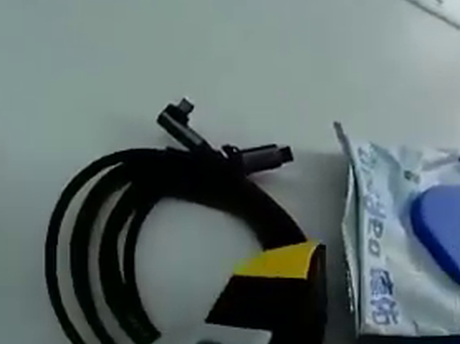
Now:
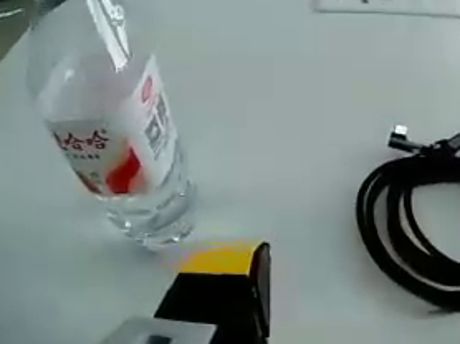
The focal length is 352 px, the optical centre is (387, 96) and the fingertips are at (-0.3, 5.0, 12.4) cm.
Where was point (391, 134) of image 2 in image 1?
[168, 107]
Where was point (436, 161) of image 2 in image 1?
[207, 172]
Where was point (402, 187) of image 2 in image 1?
[145, 192]
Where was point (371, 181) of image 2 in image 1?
[105, 166]
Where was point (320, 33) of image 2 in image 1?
out of view
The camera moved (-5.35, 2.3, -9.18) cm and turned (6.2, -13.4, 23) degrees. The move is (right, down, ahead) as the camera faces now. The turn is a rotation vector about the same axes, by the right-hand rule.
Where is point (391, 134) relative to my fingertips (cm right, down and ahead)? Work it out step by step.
In image 1: (168, 107)
Lens distortion: too large to triangulate
Depth by eye ≈ 24.1 cm
Right of the camera = (x - centre x) · depth / focal length = (391 - 387) · 24.1 / 352 = 0.3 cm
Down from the camera = (y - centre y) · depth / focal length = (134 - 96) · 24.1 / 352 = 2.6 cm
Offset = (right, down, depth) - fingertips = (0.3, 2.6, 24.1) - (-0.3, 5.0, 12.4) = (0.6, -2.4, 11.7) cm
Would closing now pinch that exact spot? no
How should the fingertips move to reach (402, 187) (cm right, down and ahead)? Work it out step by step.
In image 1: (145, 192)
Lens distortion: too large to triangulate
Depth by eye ≈ 21.4 cm
Right of the camera ≈ 1.0 cm
Down from the camera ≈ 5.7 cm
Offset = (right, down, depth) - fingertips = (1.0, 5.7, 21.4) - (-0.3, 5.0, 12.4) = (1.3, 0.7, 9.0) cm
Would closing now pinch that exact spot? no
